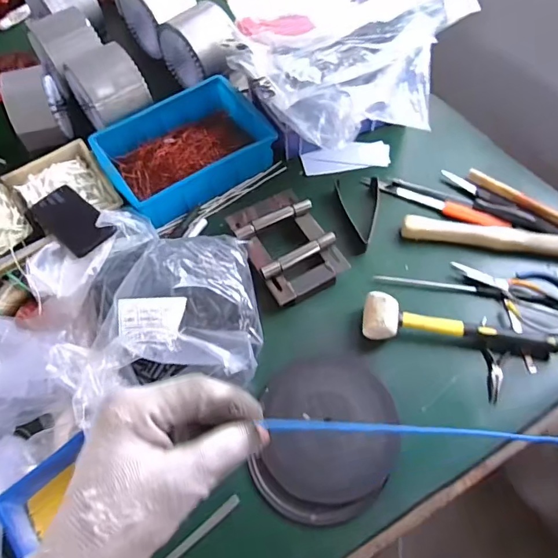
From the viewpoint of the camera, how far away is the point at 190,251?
2.263 feet

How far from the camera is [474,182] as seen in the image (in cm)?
84.8

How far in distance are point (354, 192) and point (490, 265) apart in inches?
10.56

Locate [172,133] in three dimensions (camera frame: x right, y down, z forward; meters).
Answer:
(-0.216, -0.294, 0.907)

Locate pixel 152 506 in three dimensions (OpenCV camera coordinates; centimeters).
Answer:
(-5.7, 10.3, 20.3)

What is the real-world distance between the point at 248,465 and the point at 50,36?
882mm

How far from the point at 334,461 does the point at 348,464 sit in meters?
0.019

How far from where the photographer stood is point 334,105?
726 mm

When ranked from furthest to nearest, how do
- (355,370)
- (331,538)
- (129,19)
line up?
(129,19), (355,370), (331,538)

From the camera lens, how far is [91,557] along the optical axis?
0.642ft

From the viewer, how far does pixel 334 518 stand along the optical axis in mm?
577

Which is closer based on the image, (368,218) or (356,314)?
(356,314)

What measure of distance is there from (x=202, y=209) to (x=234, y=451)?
66.4 cm

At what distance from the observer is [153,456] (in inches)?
8.32

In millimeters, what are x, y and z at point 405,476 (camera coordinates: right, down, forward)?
(166, 259, 588)

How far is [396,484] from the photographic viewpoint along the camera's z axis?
587 mm

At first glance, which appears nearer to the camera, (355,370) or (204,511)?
(204,511)

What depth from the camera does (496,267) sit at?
76.7cm

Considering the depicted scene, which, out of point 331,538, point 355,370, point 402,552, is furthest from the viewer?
point 402,552

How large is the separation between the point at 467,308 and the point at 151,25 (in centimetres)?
86.8

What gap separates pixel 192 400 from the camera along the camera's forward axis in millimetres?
226

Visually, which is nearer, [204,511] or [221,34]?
[204,511]

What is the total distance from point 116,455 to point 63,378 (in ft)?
1.502
